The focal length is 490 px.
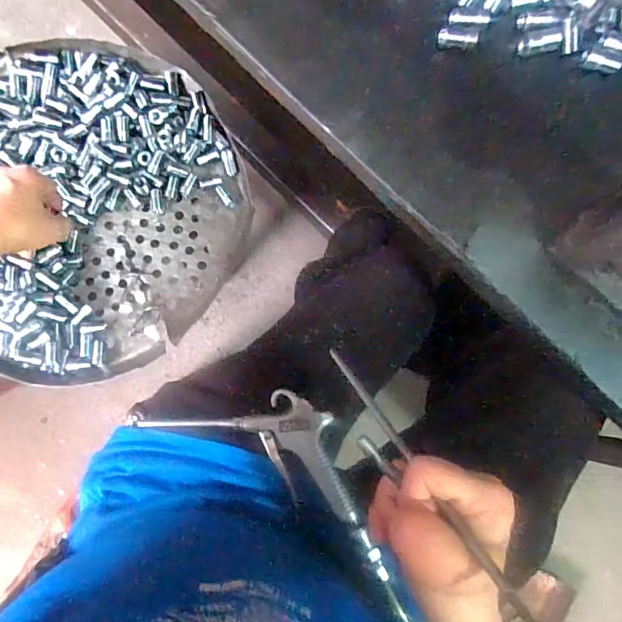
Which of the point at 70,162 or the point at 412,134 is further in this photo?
the point at 70,162

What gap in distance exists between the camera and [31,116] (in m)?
0.523

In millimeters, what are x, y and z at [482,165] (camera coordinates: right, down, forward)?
(128, -110, 399)

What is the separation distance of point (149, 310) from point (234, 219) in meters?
0.143

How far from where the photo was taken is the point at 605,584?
117.2cm

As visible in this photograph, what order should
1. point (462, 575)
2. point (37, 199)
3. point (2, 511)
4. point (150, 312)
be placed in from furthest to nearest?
point (2, 511), point (150, 312), point (37, 199), point (462, 575)

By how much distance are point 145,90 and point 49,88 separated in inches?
4.24

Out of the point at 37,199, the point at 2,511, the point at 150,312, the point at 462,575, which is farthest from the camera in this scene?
the point at 2,511

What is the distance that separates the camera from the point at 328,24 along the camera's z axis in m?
0.401

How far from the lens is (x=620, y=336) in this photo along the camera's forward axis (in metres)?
0.394

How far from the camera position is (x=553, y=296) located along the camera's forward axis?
0.393 m

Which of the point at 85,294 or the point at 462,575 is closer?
the point at 462,575

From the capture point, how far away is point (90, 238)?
55.1 centimetres

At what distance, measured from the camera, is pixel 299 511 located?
41.5cm

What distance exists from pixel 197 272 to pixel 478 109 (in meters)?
0.315

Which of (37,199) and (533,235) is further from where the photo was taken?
(37,199)

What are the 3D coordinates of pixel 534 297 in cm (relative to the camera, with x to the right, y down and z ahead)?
(16.5, -1.0, 39.2)

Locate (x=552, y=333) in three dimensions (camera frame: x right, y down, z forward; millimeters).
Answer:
(178, 17, 391)

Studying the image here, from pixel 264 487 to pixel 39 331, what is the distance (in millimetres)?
291

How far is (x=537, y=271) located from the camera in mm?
391

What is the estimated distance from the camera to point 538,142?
15.70 inches

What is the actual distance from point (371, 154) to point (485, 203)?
0.093m

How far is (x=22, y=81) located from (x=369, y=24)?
39.8cm
